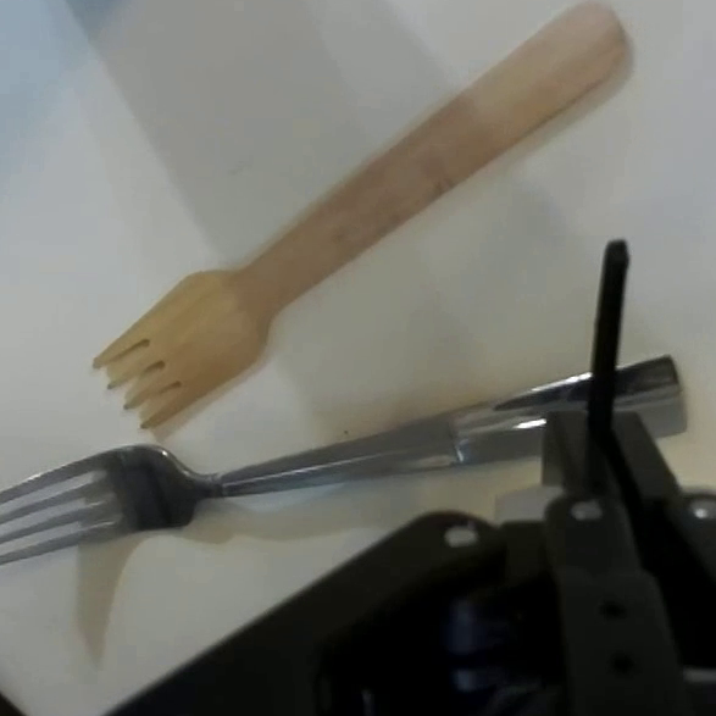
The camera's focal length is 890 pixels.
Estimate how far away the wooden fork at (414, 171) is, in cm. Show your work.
Physical size ≈ 15.2 cm
Edge pixels: (126, 392), (616, 17)
Size in the image = √((616 − 126)² + (392 − 17)²) = 617 px
Depth = focal length × physical size ÷ size in the image = 890 × 15.2 ÷ 617 = 21.9 cm
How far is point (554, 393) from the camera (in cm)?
21.0
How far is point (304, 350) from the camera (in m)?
0.22
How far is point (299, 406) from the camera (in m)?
0.23
